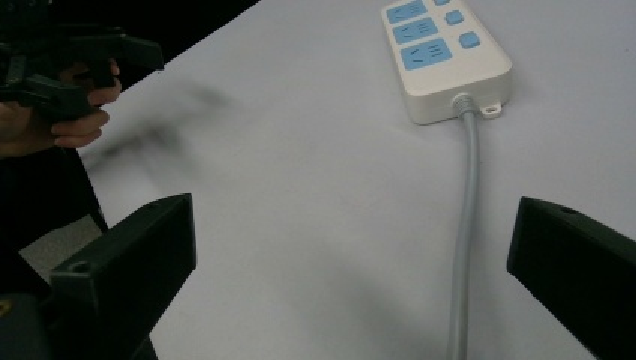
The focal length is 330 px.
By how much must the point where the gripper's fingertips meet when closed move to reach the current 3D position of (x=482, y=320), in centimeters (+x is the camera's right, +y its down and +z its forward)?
(6.7, 5.8, 3.7)

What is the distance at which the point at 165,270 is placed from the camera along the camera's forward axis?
0.073m

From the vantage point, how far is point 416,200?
204mm

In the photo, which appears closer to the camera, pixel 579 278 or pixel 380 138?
pixel 579 278

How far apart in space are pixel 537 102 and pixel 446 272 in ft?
0.459

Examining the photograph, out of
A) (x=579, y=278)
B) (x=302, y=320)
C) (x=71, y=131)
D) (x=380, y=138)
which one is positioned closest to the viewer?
(x=579, y=278)

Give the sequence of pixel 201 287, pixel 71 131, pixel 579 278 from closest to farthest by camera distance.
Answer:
pixel 579 278
pixel 201 287
pixel 71 131

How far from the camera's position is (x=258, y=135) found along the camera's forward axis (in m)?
0.309

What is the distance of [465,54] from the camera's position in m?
0.235

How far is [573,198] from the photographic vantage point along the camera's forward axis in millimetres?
170

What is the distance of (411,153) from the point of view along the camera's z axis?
22.9 cm

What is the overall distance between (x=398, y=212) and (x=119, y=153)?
1.116 ft

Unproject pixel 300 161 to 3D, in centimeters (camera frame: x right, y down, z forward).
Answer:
(-1.4, -1.5, 26.5)

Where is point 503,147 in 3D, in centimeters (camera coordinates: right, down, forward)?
(11.8, -2.0, 20.6)

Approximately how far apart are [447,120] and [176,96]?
35.2cm

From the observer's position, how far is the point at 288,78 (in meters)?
0.361

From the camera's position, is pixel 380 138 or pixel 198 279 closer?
pixel 198 279

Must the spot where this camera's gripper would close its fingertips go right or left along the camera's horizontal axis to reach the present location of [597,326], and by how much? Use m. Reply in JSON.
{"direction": "right", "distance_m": 0.049}

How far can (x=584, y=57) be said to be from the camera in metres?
0.231

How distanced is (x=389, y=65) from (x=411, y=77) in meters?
0.078

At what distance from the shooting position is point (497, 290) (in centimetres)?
15.5

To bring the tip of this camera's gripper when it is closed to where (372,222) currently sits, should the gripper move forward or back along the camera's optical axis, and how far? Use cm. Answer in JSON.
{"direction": "forward", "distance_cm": 9.2}

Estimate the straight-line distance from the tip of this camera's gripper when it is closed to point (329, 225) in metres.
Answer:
0.104

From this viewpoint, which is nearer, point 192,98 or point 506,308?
point 506,308

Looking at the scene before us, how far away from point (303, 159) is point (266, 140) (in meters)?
0.054

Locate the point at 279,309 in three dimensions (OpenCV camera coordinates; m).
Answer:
(-0.022, 0.075, 0.188)

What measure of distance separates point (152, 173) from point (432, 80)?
0.277 m
